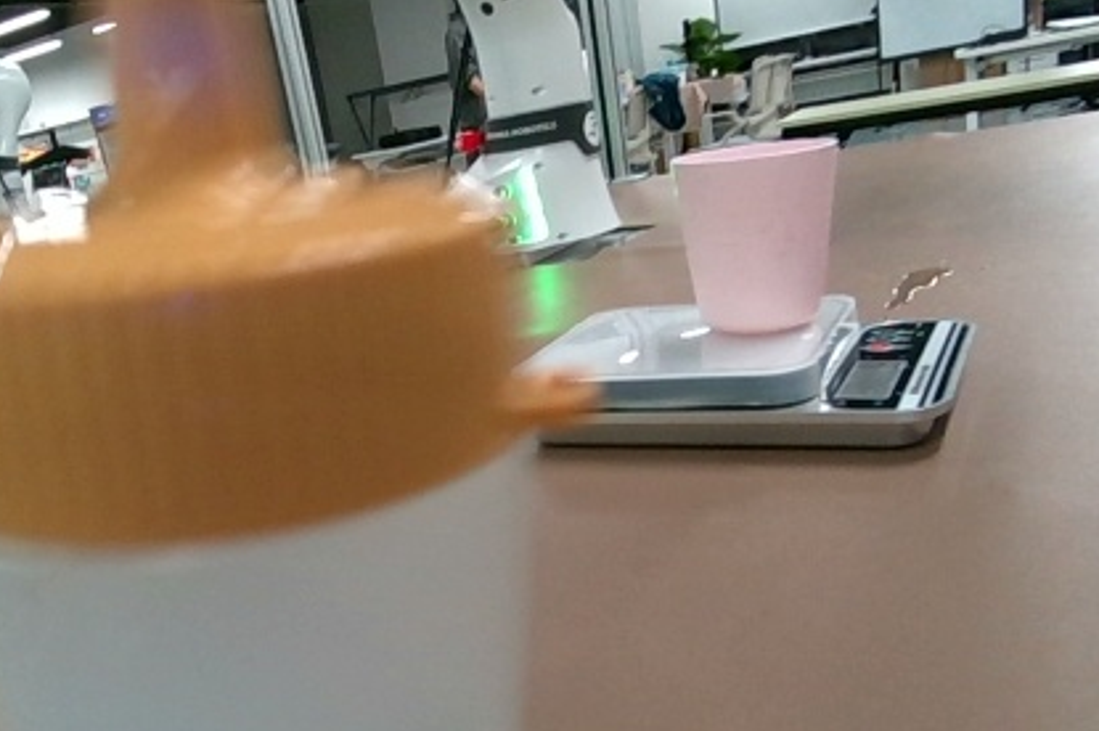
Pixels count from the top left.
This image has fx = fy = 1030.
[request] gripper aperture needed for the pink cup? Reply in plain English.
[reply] Edge to edge, the pink cup spans 6.4 cm.
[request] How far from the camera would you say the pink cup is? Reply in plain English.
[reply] The range from the camera to the pink cup is 45.9 cm.
